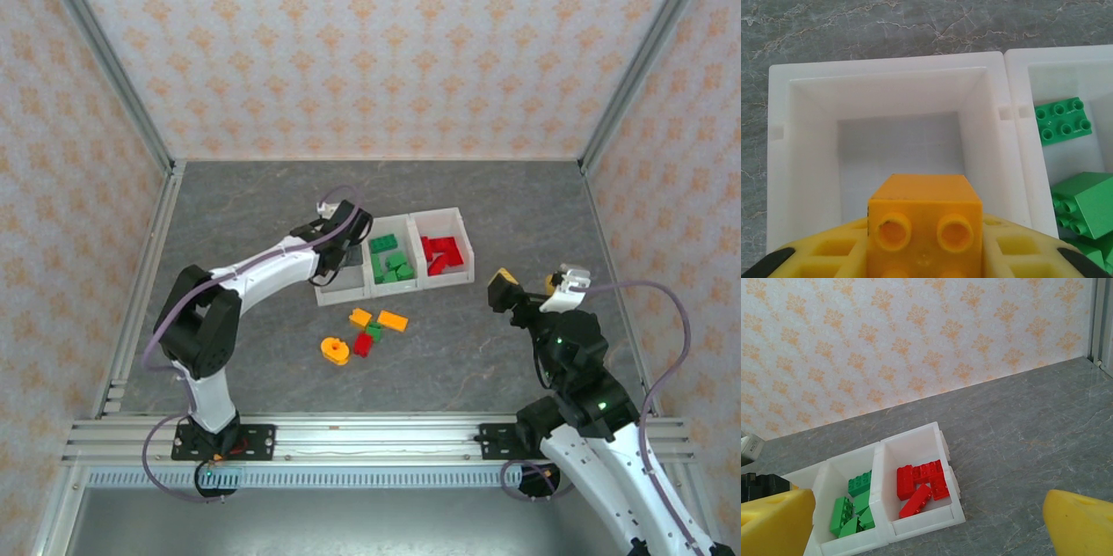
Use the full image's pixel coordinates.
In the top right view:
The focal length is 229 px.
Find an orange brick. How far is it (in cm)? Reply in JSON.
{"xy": [924, 211], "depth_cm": 6.1}
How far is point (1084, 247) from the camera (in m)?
0.156
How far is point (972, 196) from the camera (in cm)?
6.7
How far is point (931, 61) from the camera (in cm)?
11.6
